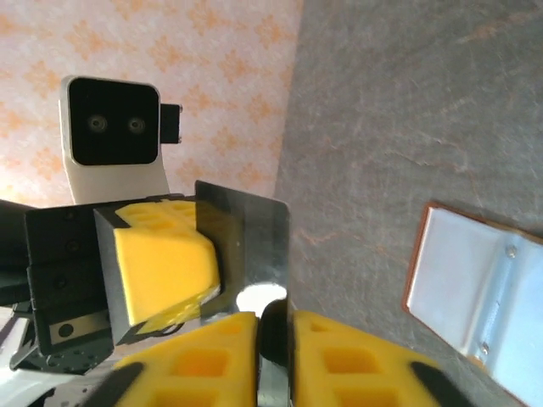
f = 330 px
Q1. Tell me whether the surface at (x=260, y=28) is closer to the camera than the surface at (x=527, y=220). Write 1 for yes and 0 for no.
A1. 0

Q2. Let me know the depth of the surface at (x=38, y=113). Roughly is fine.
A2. The surface at (x=38, y=113) sits about 53cm away.

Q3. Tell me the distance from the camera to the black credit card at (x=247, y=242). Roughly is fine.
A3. Around 10cm.

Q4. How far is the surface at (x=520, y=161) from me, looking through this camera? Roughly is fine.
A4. Approximately 22cm.

